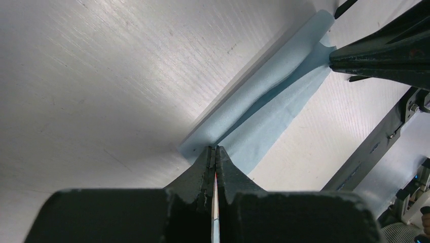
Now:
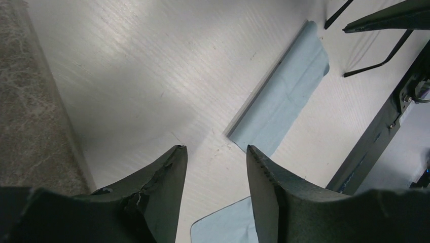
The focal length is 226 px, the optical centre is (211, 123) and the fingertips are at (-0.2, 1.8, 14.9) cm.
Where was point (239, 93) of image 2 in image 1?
[209, 98]
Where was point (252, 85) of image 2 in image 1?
[228, 88]
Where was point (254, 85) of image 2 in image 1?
[228, 87]
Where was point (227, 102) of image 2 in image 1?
[191, 110]
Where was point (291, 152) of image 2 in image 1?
[275, 167]
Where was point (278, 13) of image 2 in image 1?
out of view
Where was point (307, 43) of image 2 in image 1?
[310, 37]
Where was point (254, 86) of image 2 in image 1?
[227, 89]
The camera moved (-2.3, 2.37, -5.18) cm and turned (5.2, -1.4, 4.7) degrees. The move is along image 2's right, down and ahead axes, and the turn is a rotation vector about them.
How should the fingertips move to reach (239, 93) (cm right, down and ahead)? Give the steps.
In image 1: (209, 98)
Lens distortion: small
Without the rotation = (209, 98) rotated by (-5.2, 1.4, -4.7) degrees = (213, 119)
Parallax in x = 213 - 239 = -26 px
Pixels from centre = 213 - 211 = 2 px
Depth = (focal length * move right - pixels from centre * move ahead) / parallax = (226 * (-2.3) - 2 * (-5.18)) / (-26) = (-519.8 - (-10.36)) / (-26) = -509.44 / (-26) = 19.6 cm
Right of the camera = (x - centre x) * depth / focal length = (239 - 211) * 19.6 / 226 = 2.4 cm
Down from the camera = (y - centre y) * depth / focal length = (93 - 123) * 19.6 / 226 = -2.6 cm
From the fingertips = (right, down, depth) - fingertips = (2.4, -2.6, 19.6) - (-0.2, 1.8, 14.9) = (2.6, -4.4, 4.7) cm
Would the fingertips close on that exact spot? no
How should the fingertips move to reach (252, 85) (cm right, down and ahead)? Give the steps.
In image 1: (228, 88)
Lens distortion: small
Without the rotation = (228, 88) rotated by (-5.2, 1.4, -4.7) degrees = (231, 107)
Parallax in y = 107 - 85 = 22 px
Pixels from centre = 107 - 123 = -16 px
Depth = (focal length * move down - pixels from centre * move ahead) / parallax = (226 * 2.37 - (-16) * (-5.18)) / 22 = (535.62 - 82.88) / 22 = 452.74 / 22 = 20.6 cm
Right of the camera = (x - centre x) * depth / focal length = (252 - 211) * 20.6 / 226 = 3.7 cm
Down from the camera = (y - centre y) * depth / focal length = (85 - 123) * 20.6 / 226 = -3.5 cm
From the fingertips = (right, down, depth) - fingertips = (3.7, -3.5, 20.6) - (-0.2, 1.8, 14.9) = (3.9, -5.3, 5.7) cm
Would the fingertips close on that exact spot? no
